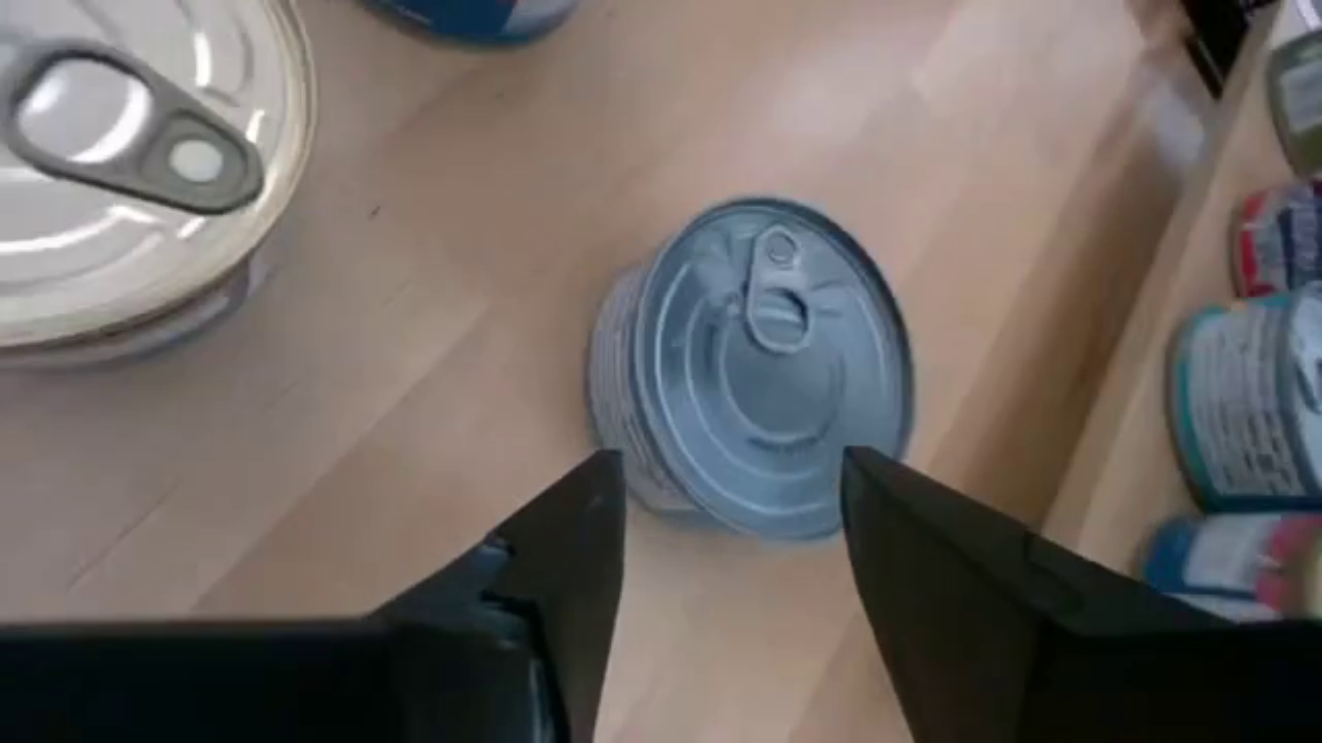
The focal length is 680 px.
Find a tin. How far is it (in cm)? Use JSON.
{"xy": [765, 351], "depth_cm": 16.5}
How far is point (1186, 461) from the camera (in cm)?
21.9
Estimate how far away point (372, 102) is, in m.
0.159
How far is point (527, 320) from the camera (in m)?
0.169
